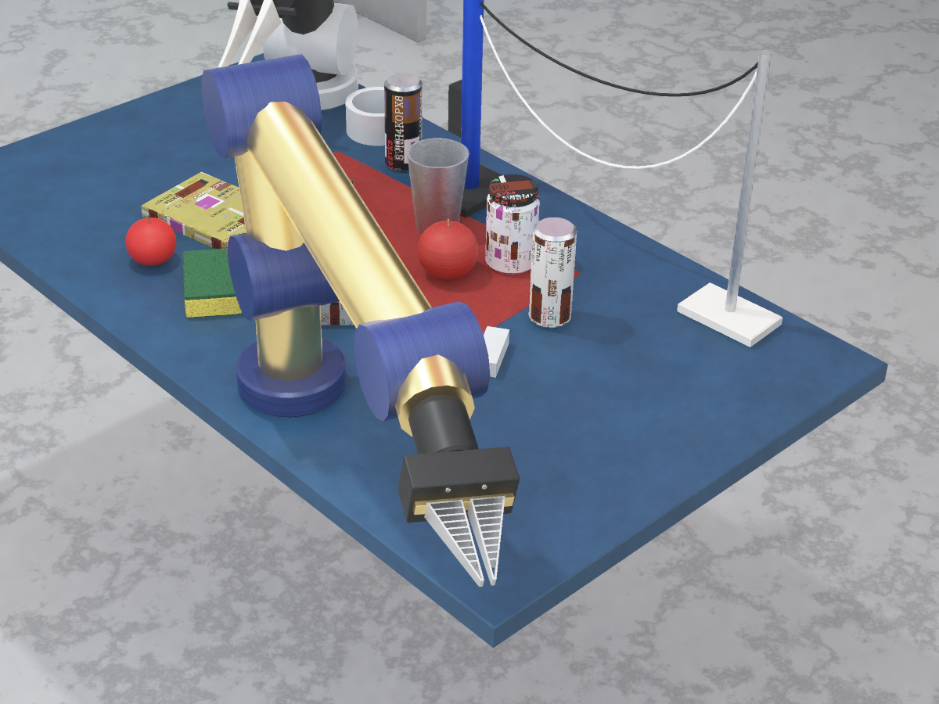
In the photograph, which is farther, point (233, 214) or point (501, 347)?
point (233, 214)

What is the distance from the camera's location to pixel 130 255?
6.897 feet

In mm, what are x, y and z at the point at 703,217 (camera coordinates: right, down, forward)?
(522, -300, 3642)

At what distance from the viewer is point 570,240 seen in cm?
194.8

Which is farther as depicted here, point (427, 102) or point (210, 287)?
point (427, 102)

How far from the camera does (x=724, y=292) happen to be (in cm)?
206.8

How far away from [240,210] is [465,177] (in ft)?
1.017

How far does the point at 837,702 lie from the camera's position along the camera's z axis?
248.8 centimetres

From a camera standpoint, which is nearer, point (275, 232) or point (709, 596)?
point (275, 232)

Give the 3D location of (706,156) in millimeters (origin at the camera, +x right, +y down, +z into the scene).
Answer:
(564, -466, 3873)

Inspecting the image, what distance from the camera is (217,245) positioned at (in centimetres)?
214.7

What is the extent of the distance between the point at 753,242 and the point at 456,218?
4.993 ft

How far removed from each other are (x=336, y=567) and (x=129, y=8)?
232.3 cm

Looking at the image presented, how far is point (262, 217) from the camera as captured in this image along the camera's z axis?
1.765m

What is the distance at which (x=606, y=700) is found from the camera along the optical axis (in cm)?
248.2

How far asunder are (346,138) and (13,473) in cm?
94.8

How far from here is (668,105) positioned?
13.392 feet
